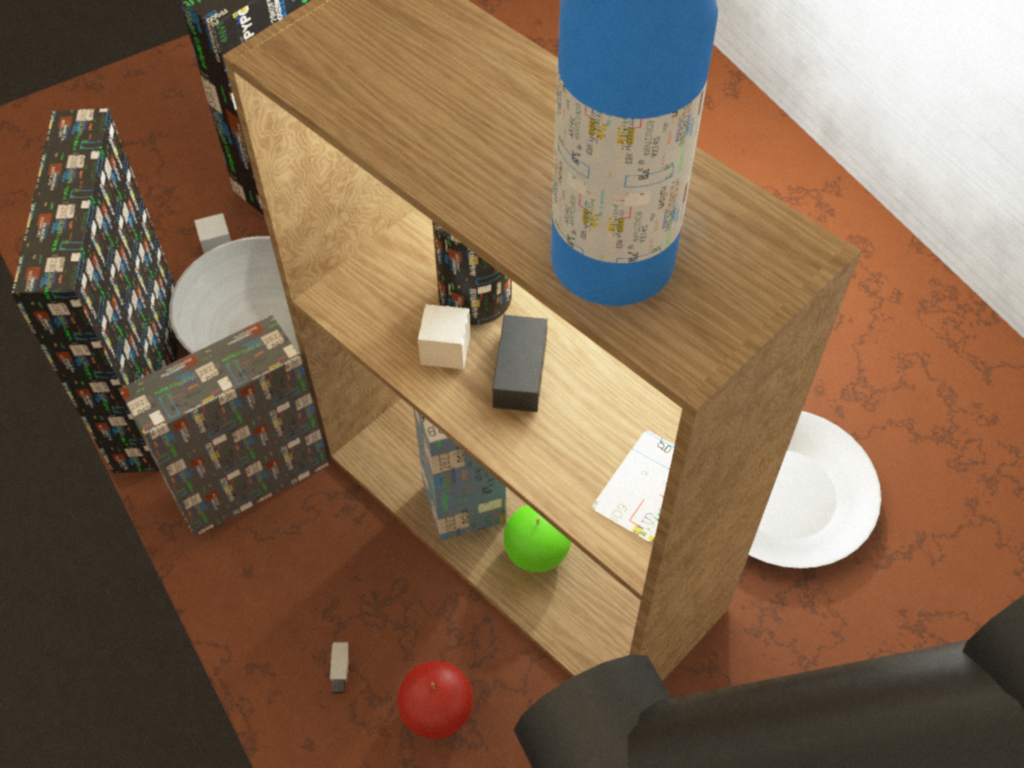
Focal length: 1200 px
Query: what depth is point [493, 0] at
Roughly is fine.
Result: 170 cm
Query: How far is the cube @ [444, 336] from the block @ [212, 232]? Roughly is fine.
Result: 55 cm
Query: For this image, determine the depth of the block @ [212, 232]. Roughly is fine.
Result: 142 cm
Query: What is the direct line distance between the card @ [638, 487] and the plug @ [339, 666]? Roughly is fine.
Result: 38 cm
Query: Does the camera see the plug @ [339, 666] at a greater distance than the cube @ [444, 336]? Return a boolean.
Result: true
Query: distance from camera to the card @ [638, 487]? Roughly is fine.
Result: 95 cm
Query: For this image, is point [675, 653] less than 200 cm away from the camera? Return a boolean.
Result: true
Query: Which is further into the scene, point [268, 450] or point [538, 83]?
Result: point [268, 450]
